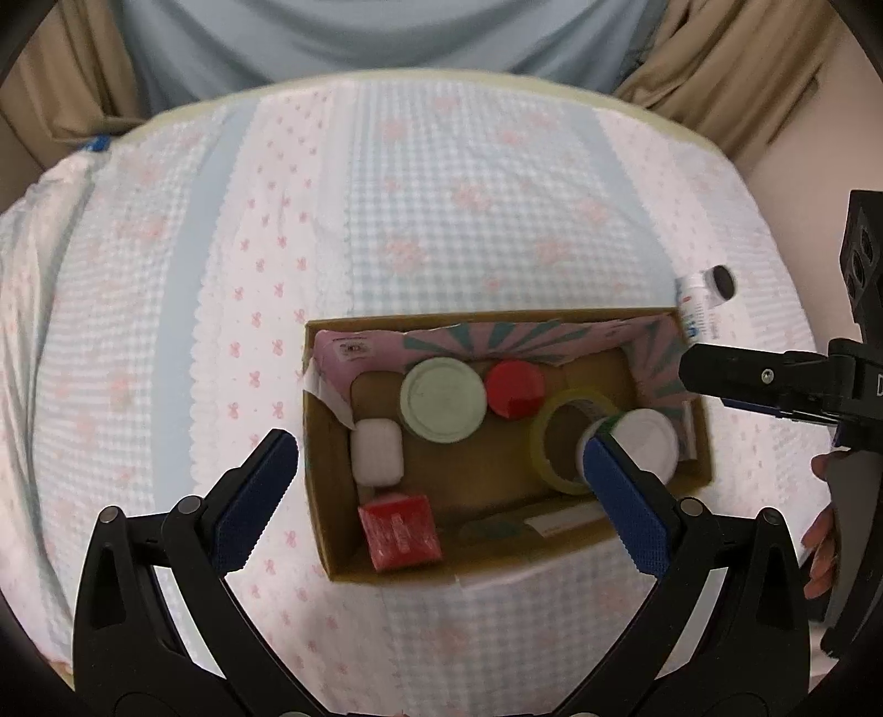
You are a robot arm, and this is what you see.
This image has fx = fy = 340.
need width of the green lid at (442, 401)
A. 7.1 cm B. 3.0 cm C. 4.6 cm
A. 7.1 cm

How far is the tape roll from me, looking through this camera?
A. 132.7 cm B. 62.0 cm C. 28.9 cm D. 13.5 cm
C. 28.9 cm

